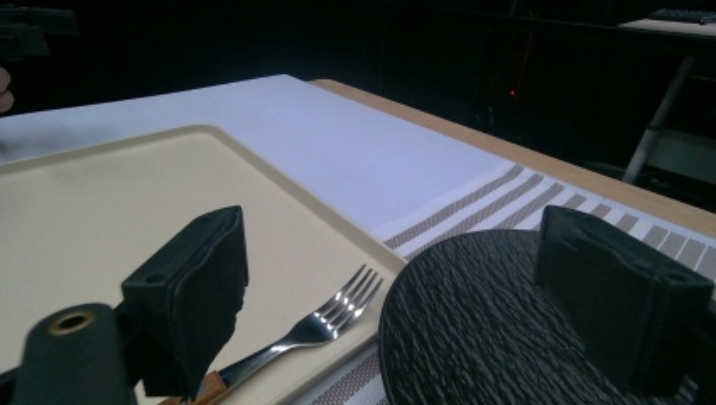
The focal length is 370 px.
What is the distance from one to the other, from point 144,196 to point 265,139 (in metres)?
0.170

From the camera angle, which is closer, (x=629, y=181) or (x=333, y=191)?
(x=333, y=191)

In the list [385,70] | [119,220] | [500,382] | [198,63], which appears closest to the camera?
[500,382]

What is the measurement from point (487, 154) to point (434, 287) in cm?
27.1

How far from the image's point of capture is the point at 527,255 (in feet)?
0.848

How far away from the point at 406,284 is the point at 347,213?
0.393ft

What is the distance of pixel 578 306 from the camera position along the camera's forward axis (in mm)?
79

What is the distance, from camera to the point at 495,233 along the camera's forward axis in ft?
0.890

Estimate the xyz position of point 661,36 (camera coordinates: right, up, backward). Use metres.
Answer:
(0.771, 0.422, -0.926)

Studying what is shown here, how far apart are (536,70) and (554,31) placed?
669 mm

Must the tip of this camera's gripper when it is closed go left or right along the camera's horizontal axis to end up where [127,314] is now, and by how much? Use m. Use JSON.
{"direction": "left", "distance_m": 0.048}

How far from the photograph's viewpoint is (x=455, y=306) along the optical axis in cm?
22.1

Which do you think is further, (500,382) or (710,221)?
(710,221)

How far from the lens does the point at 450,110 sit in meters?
1.702

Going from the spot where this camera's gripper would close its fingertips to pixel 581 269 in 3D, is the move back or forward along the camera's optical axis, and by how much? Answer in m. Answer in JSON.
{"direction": "back", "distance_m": 0.034}

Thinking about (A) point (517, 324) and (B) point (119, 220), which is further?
(B) point (119, 220)

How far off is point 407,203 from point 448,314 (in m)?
0.149

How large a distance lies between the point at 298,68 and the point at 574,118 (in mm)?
1239

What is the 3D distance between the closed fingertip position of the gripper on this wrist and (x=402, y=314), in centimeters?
11.3

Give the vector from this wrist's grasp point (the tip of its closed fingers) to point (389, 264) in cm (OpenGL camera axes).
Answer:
(1.4, -3.9, -15.5)

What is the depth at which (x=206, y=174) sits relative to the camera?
1.235ft

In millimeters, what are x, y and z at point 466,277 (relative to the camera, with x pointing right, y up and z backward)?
(72, -50, -241)

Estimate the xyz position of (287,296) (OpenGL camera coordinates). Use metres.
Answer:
(-0.046, -0.062, -0.242)

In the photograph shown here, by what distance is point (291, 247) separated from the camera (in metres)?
0.284

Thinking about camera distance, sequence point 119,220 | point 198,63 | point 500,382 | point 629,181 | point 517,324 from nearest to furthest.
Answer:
point 500,382, point 517,324, point 119,220, point 198,63, point 629,181

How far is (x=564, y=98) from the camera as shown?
62.34 inches

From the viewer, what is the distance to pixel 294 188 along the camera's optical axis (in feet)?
1.132
